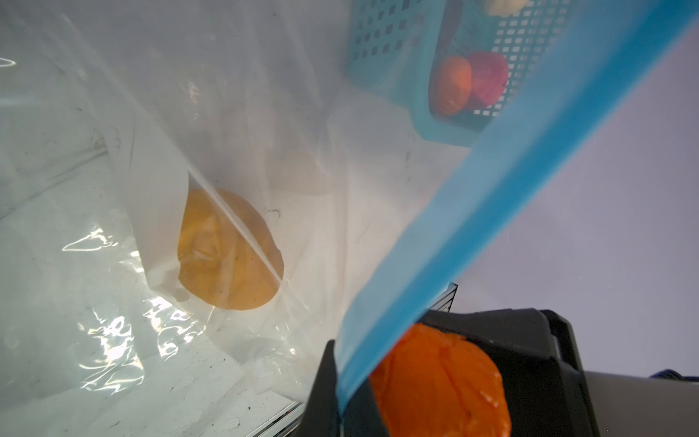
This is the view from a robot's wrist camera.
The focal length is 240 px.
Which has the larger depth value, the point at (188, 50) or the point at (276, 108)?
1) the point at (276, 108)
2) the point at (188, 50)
1
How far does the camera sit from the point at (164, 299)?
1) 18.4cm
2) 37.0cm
1
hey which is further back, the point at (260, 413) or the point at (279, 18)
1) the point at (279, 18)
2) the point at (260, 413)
2
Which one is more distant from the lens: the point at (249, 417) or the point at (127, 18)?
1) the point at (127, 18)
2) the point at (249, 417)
2
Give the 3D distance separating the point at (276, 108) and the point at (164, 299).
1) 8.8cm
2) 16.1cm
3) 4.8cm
2
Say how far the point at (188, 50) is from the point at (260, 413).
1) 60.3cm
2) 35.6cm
2
